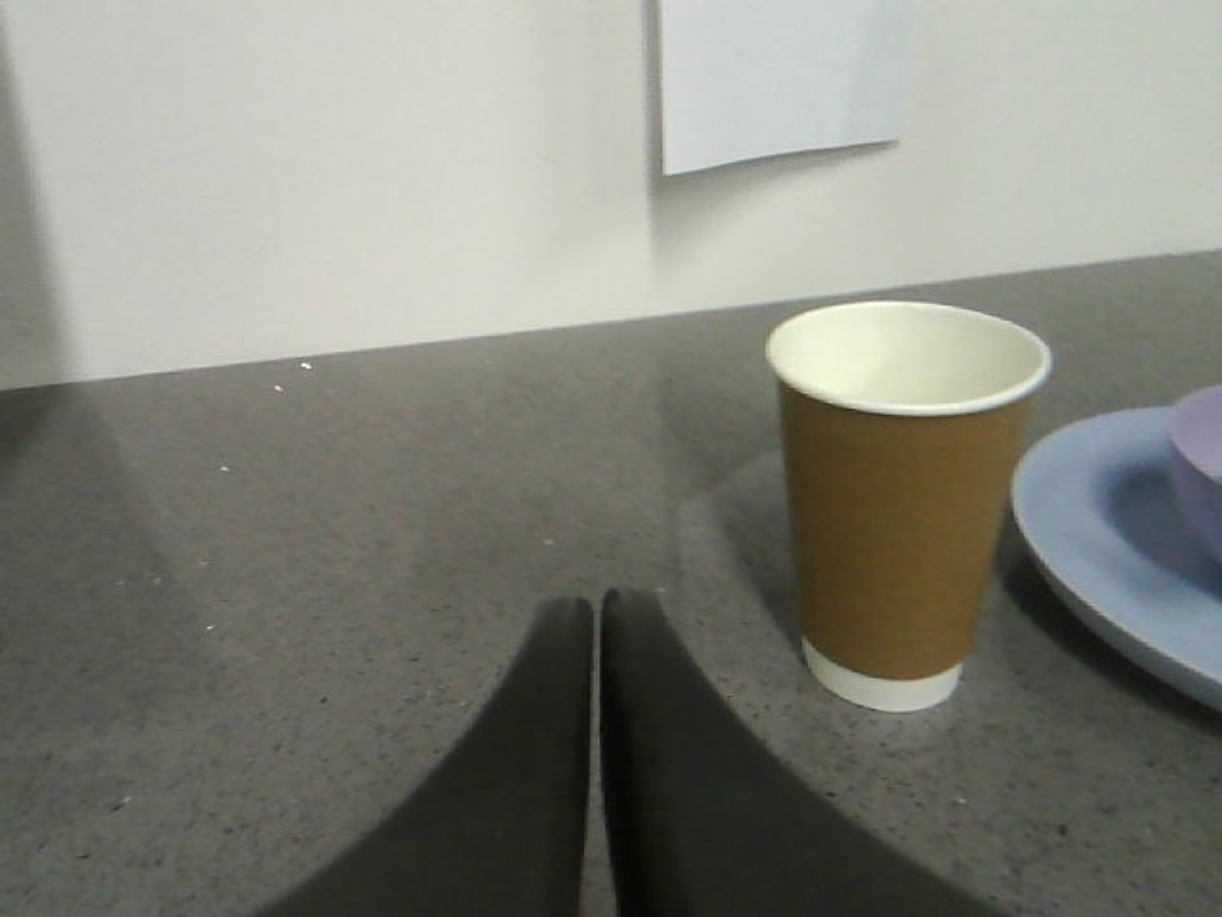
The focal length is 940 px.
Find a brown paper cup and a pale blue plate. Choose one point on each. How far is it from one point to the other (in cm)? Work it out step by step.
Brown paper cup: at (905, 363), depth ≈ 35.9 cm
Pale blue plate: at (1114, 549), depth ≈ 40.8 cm
Offset in the image plane ≈ 13.0 cm
Depth offset = 40.8 - 35.9 = 4.9 cm
Distance = √(offset in the image plane² + depth offset²) = √(13.0² + 4.9²) = 13.9 cm
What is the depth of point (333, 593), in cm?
42.7
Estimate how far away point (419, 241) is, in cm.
67.6
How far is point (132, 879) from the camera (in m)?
0.302
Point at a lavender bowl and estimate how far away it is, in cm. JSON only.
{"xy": [1198, 411], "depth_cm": 41.8}
